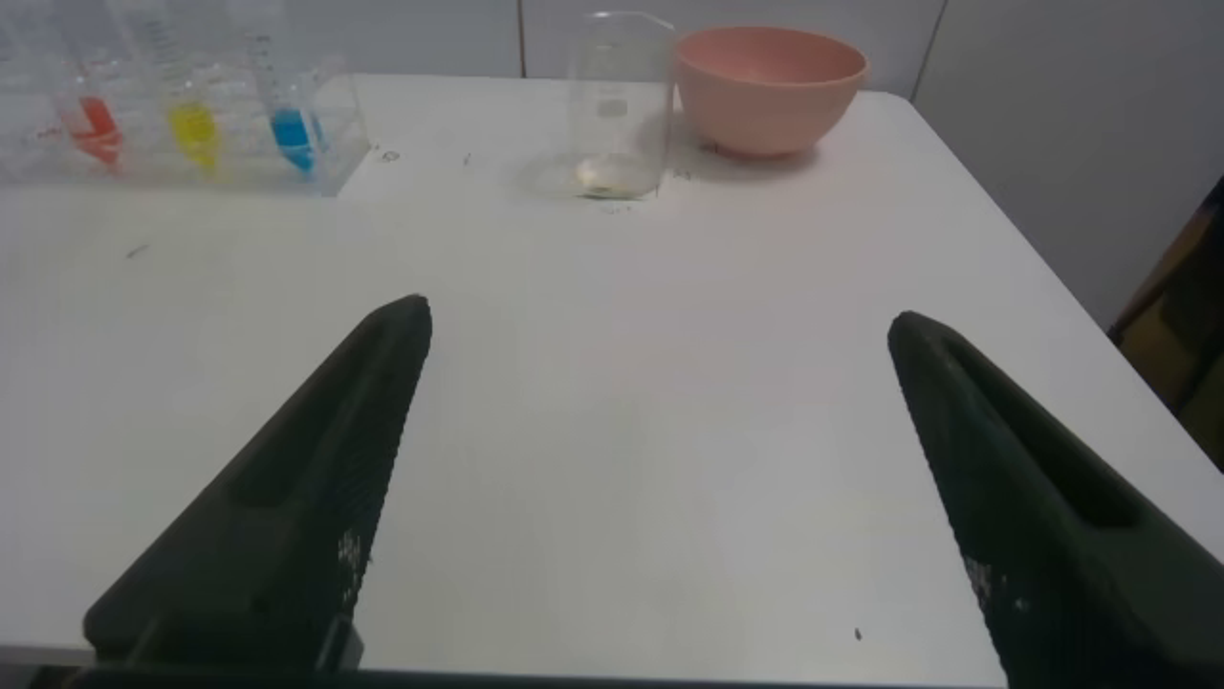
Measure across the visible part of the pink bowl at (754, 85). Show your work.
Actual size ≈ 12.4 cm
Edges: (679, 91), (853, 91)
Size in the image = 853 - 679 = 174 px
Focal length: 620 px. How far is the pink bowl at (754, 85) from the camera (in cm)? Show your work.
Distance = focal length * actual size / size in the image = 620 * 12.4 / 174 = 44.2 cm
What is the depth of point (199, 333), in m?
0.332
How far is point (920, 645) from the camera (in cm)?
21.6
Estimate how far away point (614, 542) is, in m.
0.244
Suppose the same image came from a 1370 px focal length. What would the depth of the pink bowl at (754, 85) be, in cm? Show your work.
Distance = focal length * actual size / size in the image = 1370 * 12.4 / 174 = 97.6 cm
